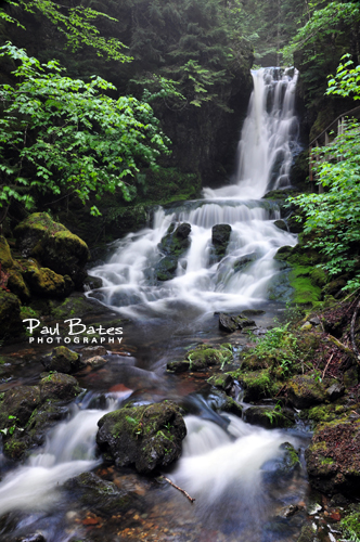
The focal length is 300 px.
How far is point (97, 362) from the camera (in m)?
5.551
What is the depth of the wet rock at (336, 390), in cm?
364.3
